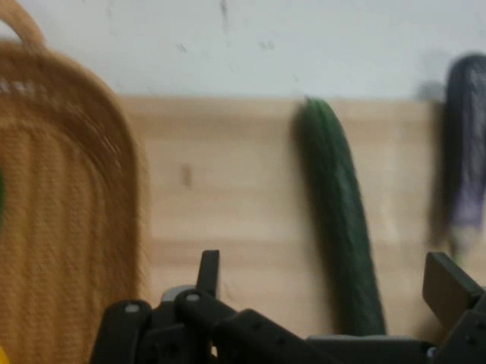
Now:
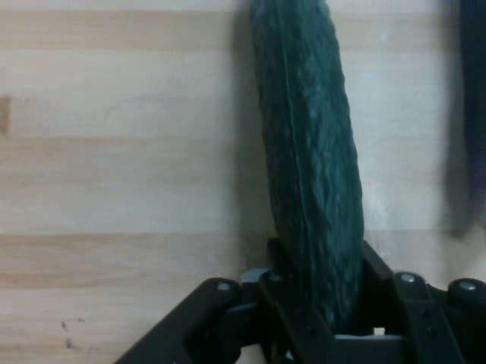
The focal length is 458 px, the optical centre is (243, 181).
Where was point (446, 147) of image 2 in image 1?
[430, 197]
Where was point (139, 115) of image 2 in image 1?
[261, 176]
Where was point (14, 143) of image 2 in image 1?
[196, 191]
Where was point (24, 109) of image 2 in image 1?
[200, 172]
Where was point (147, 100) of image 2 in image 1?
[265, 168]
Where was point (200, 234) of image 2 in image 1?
[296, 243]
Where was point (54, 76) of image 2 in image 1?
[214, 154]
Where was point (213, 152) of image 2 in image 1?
[301, 197]
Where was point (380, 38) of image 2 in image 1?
[393, 133]
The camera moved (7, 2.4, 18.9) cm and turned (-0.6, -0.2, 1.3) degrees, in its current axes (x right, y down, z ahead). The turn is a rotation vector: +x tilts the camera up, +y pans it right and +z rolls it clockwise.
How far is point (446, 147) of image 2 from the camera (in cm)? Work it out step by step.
Same point in image 1: (430, 197)
Lens distortion: small
With the camera's turn undone = (430, 197) rotated by (0.6, 0.2, -1.3) degrees = (432, 188)
Shift in y = 188 - 147 = 41 px
Pixels from centre = 188 - 181 = 7 px
Depth = (focal length · move down - pixels from centre · move ahead) / shift = (458 · 2.4 - 7 · 18.9) / 41 = (1099.2 - 132.3) / 41 = 966.9 / 41 = 23.6 cm
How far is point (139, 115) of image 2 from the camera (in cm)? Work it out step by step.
Same point in image 1: (261, 176)
Lens distortion: small
With the camera's turn undone = (261, 176) rotated by (0.6, 0.2, -1.3) degrees = (262, 171)
Shift in x = 262 - 139 = 123 px
Pixels from centre = 262 - 243 = 19 px
Depth = (focal length · move right - pixels from centre · move ahead) / shift = (458 · 7 - 19 · 18.9) / 123 = (3206 - 359.1) / 123 = 2846.9 / 123 = 23.1 cm
